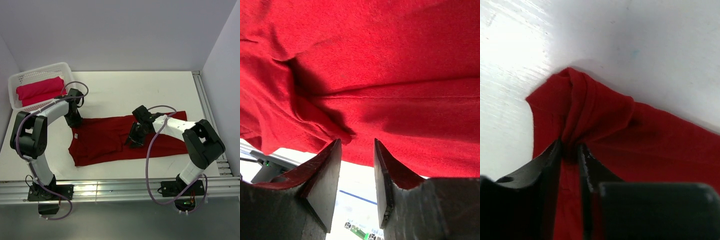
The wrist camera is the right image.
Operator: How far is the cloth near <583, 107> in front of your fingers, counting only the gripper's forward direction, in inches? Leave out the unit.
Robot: 0.5
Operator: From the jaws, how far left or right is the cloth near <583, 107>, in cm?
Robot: right: 1.0
